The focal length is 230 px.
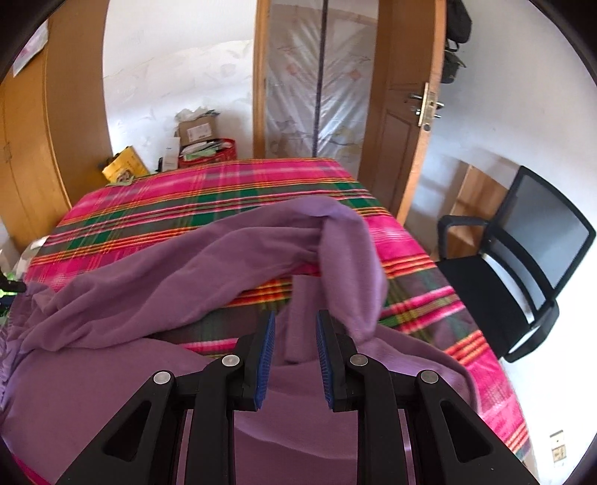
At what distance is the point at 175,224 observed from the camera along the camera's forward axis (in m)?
0.337

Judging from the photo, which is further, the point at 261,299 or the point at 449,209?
the point at 449,209

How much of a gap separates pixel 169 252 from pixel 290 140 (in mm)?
1538

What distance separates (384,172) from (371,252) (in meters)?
1.114

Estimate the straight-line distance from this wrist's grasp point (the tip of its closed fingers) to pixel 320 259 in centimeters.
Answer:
11.3

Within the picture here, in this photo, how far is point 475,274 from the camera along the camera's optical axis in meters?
0.708

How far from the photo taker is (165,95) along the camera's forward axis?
35.47 inches

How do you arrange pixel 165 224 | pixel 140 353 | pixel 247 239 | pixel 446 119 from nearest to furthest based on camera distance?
pixel 140 353 < pixel 247 239 < pixel 165 224 < pixel 446 119

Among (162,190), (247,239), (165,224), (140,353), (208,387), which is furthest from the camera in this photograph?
(162,190)

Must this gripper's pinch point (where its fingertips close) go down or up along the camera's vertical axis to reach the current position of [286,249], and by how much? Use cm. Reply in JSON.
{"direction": "up", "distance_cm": 4.5}

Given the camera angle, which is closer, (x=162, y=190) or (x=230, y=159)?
(x=162, y=190)

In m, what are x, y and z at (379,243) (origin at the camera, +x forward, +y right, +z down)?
(0.319, 0.118, -0.020)

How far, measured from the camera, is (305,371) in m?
0.165

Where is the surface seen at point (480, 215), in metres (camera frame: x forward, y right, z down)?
(0.817, 0.858, -0.193)

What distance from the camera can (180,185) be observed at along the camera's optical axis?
44.5 centimetres

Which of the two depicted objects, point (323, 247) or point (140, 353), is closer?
point (140, 353)

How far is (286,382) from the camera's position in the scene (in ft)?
0.526

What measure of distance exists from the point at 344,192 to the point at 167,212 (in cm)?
34.0

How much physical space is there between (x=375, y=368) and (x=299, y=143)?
171.9 cm

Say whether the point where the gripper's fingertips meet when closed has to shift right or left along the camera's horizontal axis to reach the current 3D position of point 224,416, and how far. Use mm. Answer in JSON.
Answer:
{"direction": "left", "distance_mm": 22}

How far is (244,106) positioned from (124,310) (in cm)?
127.9

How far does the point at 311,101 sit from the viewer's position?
135.0 centimetres

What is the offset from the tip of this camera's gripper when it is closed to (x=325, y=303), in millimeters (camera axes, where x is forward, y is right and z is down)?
(87, 26, 8)

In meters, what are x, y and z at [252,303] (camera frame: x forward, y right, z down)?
(0.235, -0.047, 0.049)

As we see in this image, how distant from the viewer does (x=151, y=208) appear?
1.224 feet

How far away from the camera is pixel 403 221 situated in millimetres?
899

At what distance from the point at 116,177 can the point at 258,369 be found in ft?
4.860
